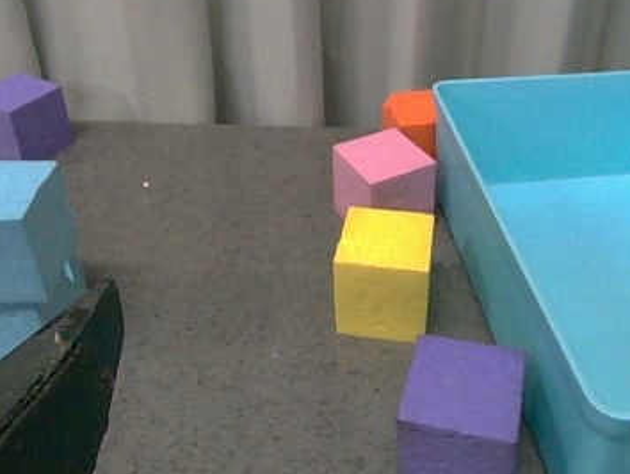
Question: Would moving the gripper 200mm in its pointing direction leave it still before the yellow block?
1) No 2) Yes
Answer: 2)

